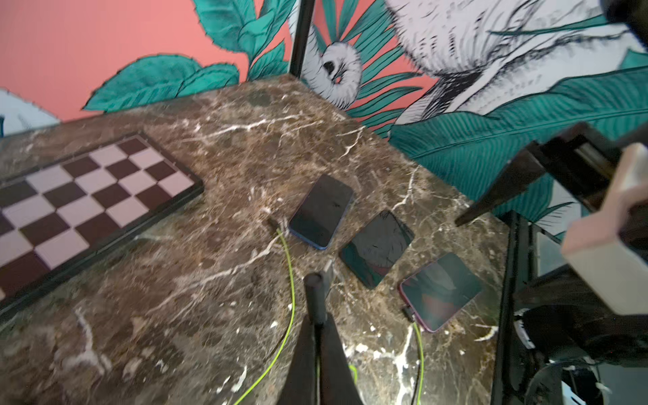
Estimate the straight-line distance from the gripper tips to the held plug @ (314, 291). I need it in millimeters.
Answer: 24 mm
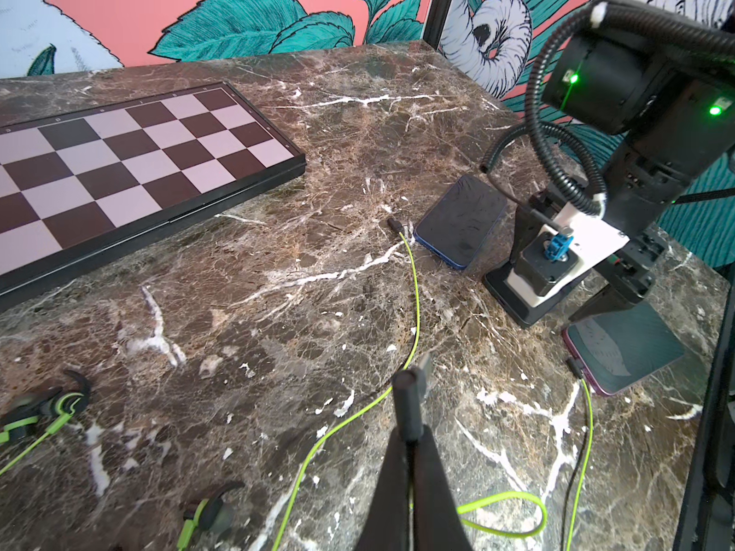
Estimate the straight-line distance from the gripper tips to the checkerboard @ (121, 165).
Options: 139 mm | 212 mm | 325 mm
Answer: 325 mm
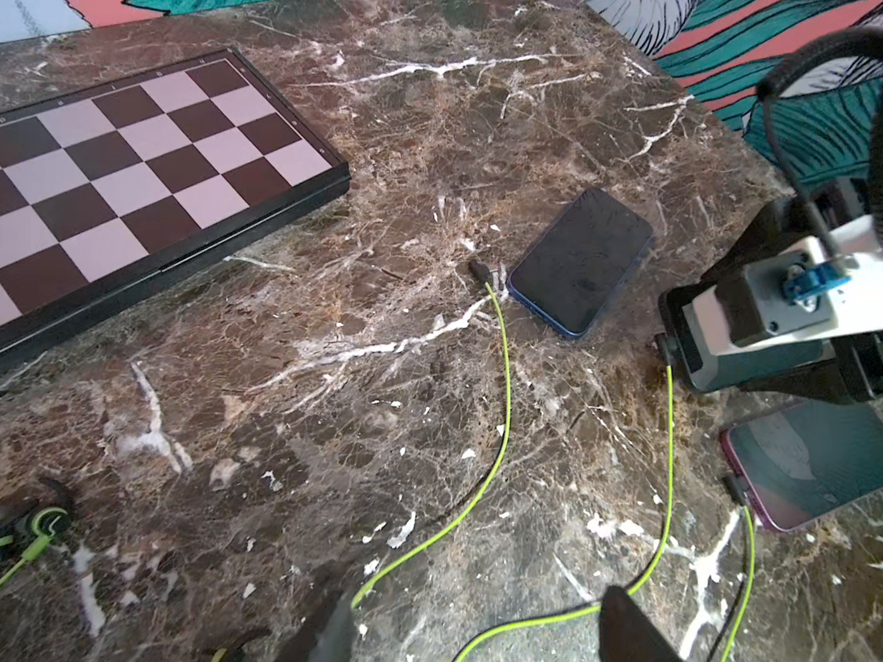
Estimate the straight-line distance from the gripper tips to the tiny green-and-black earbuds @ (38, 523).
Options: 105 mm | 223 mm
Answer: 223 mm
